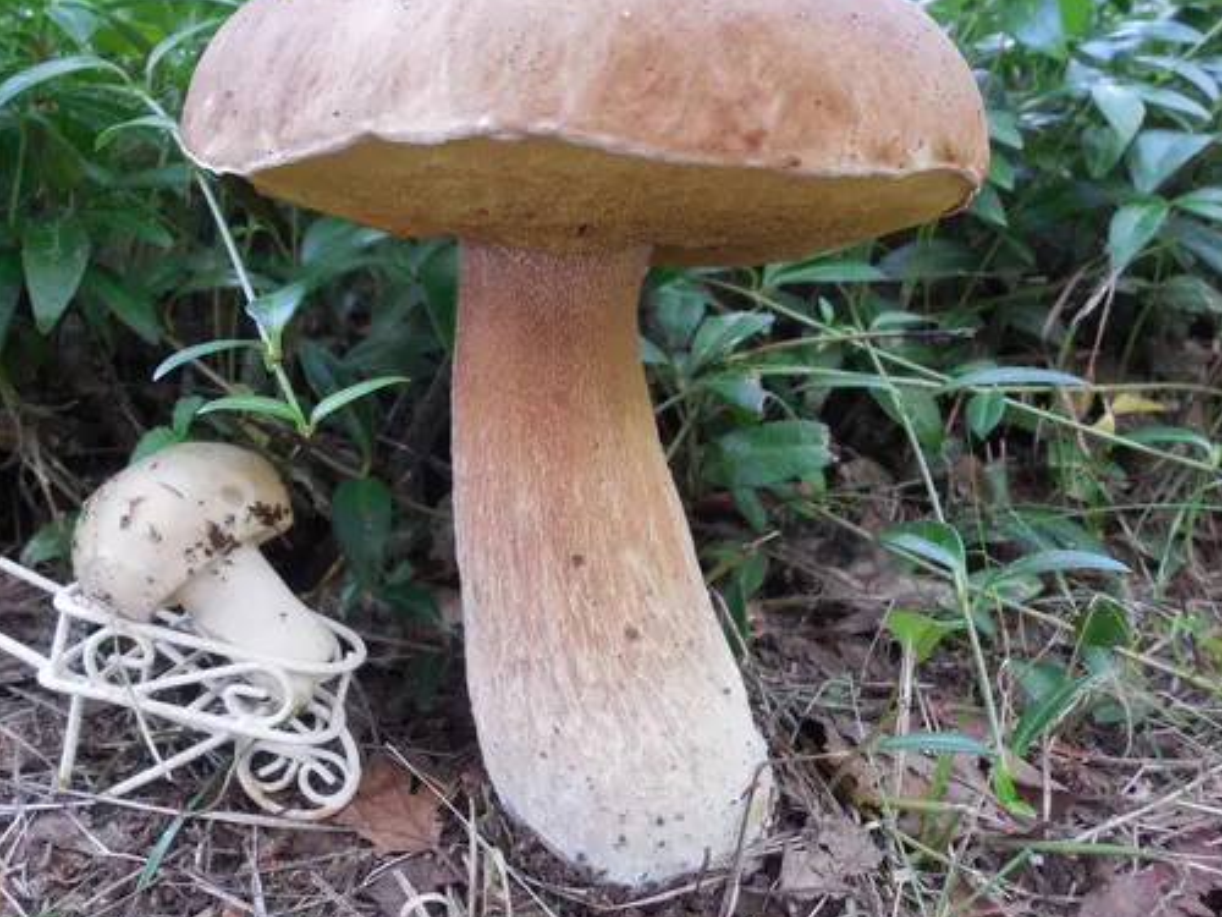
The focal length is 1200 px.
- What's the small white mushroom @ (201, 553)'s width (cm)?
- 4.3 cm
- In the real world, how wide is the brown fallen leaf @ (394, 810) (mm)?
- 19 mm
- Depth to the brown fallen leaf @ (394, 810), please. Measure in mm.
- 285 mm
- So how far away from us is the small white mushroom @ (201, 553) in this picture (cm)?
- 26.3 cm
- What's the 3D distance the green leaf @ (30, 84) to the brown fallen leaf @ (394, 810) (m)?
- 0.185 m
